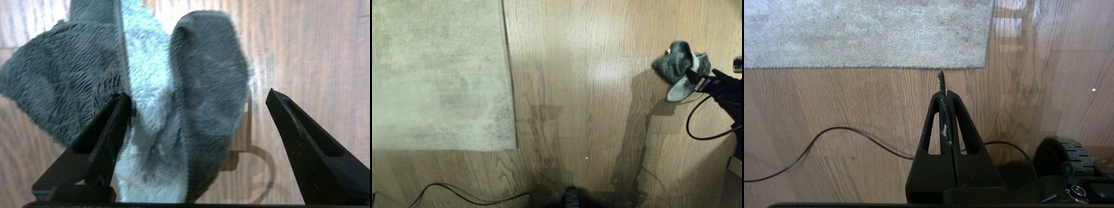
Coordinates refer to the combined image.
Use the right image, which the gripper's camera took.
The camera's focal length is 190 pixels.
The estimated depth of the point at (x=774, y=154) from the camera is 0.59 m.
Checking the point at (x=1103, y=187) against the base wheel at (x=1064, y=153), the one with less depth is the point at (x=1103, y=187).
Comparing how far the point at (x=1039, y=153) and the point at (x=909, y=18) are from the camera, the nearer is the point at (x=909, y=18).
Straight-line distance, the base wheel at (x=1064, y=153) to the point at (x=1103, y=187): 0.10 m.
Looking through the camera, the point at (x=854, y=153) is about 0.57 m away.
The distance between the lens and the point at (x=1104, y=158) is 0.55 m.
